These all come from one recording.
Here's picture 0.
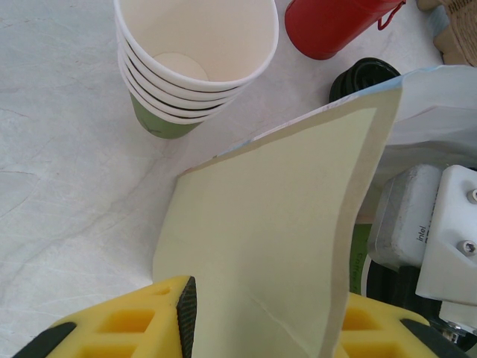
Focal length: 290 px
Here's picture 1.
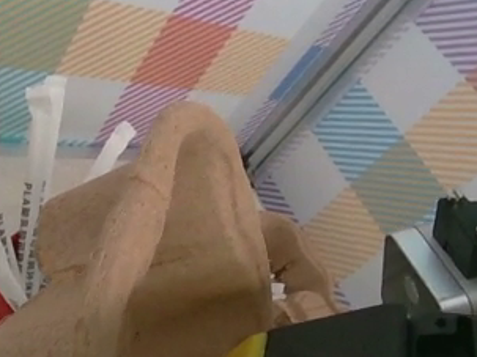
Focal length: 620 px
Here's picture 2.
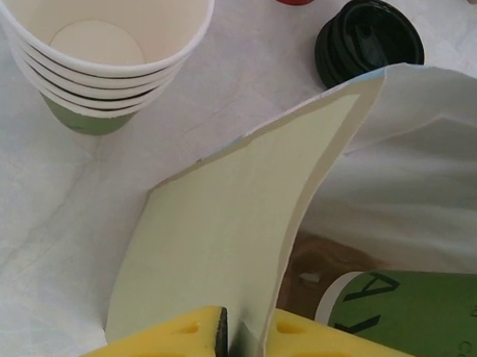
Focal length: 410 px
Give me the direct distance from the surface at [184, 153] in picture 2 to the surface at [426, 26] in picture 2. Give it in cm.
~32.7 cm
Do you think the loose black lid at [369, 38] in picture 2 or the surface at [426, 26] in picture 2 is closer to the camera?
the loose black lid at [369, 38] in picture 2
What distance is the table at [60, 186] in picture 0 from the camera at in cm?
~27.2 cm
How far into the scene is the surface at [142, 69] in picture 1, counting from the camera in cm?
~63.3 cm
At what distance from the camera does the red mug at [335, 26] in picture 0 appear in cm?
~32.8 cm
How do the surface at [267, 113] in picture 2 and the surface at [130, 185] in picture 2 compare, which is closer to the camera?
the surface at [130, 185] in picture 2
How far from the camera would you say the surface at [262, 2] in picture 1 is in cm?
~64.5 cm
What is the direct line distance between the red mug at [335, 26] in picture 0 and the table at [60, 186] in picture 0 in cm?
~33.6 cm
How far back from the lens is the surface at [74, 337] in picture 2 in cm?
~29.3 cm
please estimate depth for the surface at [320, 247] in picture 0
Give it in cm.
~6.1 cm
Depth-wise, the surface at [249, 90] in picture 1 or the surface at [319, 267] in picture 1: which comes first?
the surface at [319, 267] in picture 1
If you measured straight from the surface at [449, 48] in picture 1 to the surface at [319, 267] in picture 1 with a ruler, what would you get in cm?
~28.5 cm
